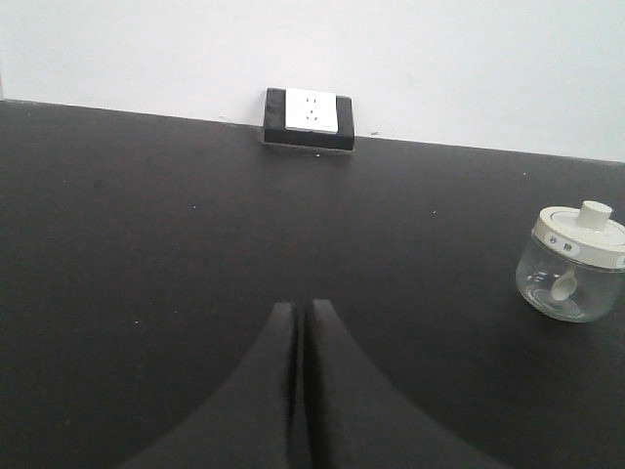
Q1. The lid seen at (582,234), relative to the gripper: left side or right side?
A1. right

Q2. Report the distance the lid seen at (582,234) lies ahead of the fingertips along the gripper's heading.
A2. 261 millimetres

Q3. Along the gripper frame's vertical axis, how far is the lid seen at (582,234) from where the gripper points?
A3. down: 91 millimetres

